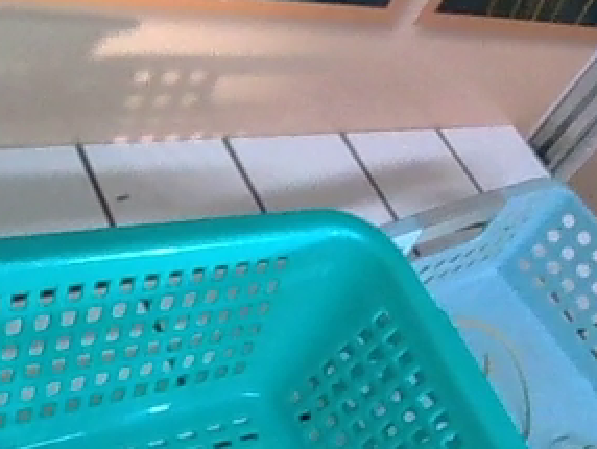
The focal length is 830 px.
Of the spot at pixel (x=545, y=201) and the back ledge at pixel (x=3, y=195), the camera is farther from the spot at pixel (x=545, y=201).
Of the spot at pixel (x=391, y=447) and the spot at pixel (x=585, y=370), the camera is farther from the spot at pixel (x=585, y=370).
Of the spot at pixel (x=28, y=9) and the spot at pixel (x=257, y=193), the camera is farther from the spot at pixel (x=257, y=193).
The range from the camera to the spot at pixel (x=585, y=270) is 52.8 cm.
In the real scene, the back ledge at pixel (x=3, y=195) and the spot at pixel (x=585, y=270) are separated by 35.6 cm, point to point.
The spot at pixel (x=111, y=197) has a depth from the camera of 47.1 cm.
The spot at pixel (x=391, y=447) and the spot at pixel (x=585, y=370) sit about 22.4 cm from each other.
